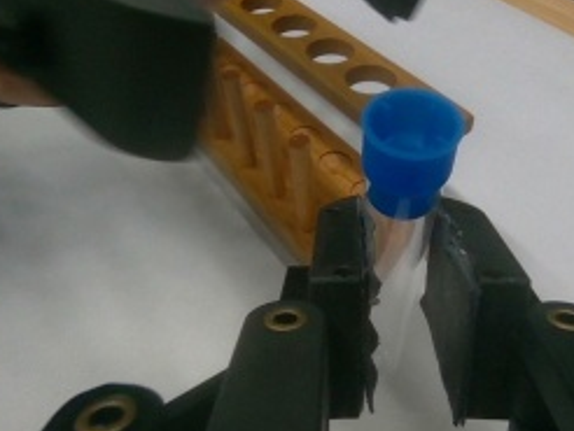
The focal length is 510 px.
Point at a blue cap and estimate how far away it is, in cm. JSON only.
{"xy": [411, 117], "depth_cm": 7.1}
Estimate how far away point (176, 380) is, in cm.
21.8
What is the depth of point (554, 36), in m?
0.416
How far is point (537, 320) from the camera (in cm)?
7.0
